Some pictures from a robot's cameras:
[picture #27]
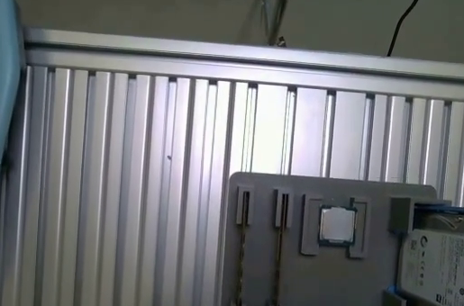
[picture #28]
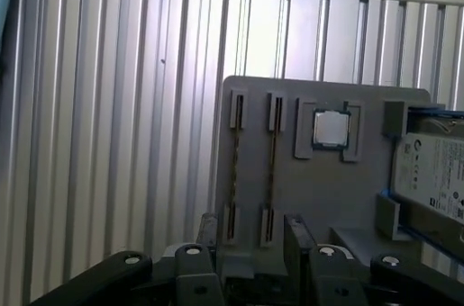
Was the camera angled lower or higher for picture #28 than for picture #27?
Lower.

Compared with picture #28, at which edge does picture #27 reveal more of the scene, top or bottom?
Top.

